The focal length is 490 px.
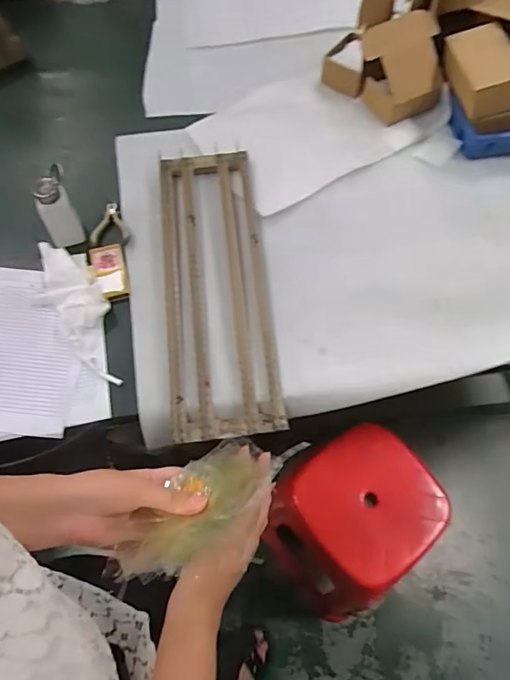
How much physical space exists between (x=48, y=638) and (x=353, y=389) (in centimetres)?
57.1

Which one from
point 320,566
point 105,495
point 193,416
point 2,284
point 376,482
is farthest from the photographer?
point 320,566

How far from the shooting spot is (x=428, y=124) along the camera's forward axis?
3.261 ft

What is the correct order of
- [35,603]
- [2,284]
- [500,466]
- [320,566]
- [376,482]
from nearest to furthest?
1. [35,603]
2. [2,284]
3. [376,482]
4. [320,566]
5. [500,466]

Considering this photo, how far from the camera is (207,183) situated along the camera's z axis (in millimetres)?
926

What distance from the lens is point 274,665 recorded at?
120.9 cm

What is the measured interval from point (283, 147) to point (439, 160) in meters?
0.312

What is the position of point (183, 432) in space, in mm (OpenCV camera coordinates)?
(-107, 139, 731)

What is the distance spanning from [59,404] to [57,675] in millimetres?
557

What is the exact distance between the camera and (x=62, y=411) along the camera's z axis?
75.3cm

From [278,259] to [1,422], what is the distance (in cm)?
52.3

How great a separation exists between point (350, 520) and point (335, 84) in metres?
0.919

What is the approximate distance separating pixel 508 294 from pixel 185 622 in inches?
28.08

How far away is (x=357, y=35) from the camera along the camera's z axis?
1.023 meters

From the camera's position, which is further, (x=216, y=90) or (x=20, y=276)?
(x=216, y=90)

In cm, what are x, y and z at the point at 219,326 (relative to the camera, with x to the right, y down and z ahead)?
(-5.7, -2.3, 79.4)

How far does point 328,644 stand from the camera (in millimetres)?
1212

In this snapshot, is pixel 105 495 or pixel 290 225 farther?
pixel 290 225

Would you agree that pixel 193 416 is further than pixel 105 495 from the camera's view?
Yes

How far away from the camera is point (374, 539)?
3.056 feet

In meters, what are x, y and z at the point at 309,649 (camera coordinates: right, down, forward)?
(0.137, 0.775, 1.213)

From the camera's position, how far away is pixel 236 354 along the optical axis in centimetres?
77.4

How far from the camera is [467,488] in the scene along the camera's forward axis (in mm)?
1389
